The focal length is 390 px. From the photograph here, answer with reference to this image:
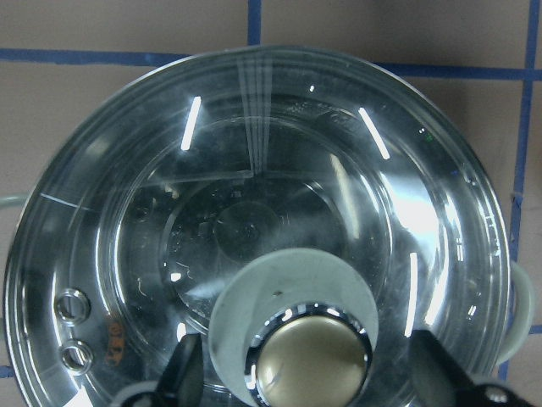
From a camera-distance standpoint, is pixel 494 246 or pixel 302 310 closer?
pixel 302 310

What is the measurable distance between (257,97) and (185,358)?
0.401 feet

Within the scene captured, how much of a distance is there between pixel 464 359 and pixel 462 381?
0.114 meters

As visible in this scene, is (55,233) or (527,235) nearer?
(55,233)

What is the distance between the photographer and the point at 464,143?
0.189 meters

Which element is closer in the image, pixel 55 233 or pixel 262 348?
pixel 262 348

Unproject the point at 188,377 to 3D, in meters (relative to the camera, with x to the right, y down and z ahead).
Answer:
(-0.028, 0.056, 0.125)

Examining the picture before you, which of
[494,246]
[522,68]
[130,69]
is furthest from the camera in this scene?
[522,68]

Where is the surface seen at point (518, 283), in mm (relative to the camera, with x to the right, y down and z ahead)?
(140, 47, 225)

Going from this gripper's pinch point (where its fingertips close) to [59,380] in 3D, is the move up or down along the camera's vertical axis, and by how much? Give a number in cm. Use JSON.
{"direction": "down", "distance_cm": 2.4}

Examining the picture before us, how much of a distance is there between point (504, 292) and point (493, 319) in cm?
1.6

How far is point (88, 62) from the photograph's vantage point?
283mm

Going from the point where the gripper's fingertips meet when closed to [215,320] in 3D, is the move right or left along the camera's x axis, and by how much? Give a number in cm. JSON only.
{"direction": "left", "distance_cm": 3.6}

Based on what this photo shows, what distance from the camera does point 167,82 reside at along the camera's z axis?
17.0 centimetres

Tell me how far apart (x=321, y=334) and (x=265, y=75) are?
0.117 metres

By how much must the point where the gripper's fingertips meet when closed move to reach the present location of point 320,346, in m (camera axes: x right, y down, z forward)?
(0.004, -0.009, -0.027)

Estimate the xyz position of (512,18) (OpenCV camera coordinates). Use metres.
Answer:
(0.201, -0.156, 0.328)

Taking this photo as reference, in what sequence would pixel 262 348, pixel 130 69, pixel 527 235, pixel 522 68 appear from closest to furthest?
pixel 262 348 → pixel 130 69 → pixel 522 68 → pixel 527 235

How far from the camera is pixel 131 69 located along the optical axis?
0.945 ft

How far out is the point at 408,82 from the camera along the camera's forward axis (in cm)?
32.2

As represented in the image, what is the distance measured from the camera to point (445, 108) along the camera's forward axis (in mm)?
330

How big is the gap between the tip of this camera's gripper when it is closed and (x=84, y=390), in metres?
0.113

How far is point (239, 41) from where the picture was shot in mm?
297

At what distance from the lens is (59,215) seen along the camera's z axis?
17.4 cm

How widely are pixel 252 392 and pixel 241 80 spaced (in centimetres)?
13.1

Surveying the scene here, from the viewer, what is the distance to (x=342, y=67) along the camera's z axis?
0.588ft

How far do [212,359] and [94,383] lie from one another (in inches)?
3.03
